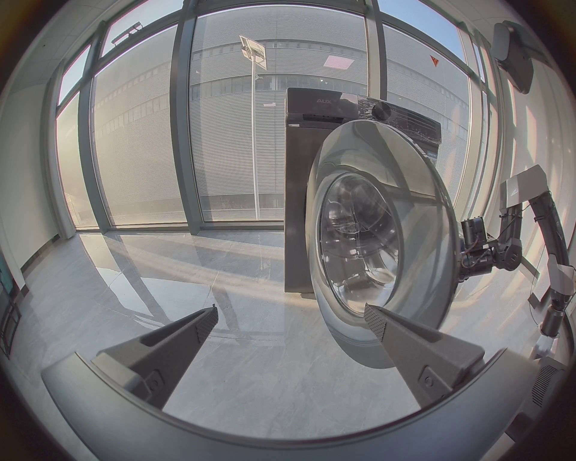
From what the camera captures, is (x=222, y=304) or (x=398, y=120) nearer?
(x=398, y=120)

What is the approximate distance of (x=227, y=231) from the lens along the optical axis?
4.329 feet

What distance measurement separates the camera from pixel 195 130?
99.3 centimetres

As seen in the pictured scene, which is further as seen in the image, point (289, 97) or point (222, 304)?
point (222, 304)

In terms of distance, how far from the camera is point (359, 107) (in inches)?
14.29

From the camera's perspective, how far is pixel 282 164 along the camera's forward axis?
115.9 centimetres

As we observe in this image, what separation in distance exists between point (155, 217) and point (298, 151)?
1594mm

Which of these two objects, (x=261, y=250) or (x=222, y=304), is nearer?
(x=222, y=304)

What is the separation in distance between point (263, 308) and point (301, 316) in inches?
7.09

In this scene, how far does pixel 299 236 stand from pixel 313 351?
44.9 cm

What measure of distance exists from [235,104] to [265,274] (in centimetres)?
121.1

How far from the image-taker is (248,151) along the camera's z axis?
1.102 meters

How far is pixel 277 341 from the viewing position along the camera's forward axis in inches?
21.23

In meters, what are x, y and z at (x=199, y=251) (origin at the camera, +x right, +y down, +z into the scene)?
(-0.648, 0.155, 1.054)

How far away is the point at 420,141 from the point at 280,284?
2.909 feet

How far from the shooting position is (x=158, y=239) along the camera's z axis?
1183 mm

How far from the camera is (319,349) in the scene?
0.507m

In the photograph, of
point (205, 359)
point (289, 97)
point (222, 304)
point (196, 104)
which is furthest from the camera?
point (196, 104)

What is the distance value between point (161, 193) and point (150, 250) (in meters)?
0.525

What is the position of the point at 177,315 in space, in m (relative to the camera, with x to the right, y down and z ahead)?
(-0.524, 0.405, 0.589)

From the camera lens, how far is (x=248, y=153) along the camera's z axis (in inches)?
43.70

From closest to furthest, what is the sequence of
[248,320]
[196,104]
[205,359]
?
[205,359] < [248,320] < [196,104]

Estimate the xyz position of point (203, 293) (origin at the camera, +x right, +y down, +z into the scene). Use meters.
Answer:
(-0.442, 0.331, 0.726)
